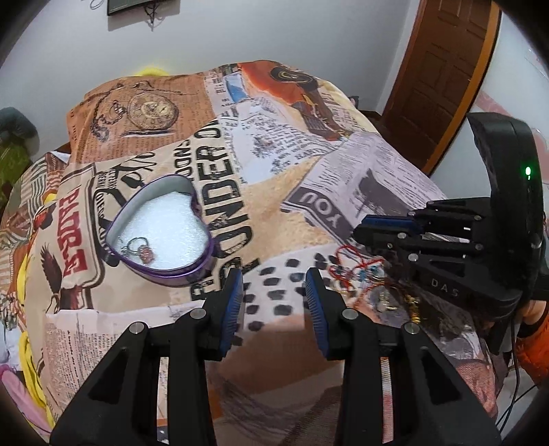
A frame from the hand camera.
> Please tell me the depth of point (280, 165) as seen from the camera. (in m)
0.244 meters
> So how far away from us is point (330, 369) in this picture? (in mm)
99 millimeters
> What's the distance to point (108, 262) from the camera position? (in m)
0.160 meters
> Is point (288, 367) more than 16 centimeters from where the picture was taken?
No
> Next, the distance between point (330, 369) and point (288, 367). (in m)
0.025 meters
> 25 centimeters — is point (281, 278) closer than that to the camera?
Yes
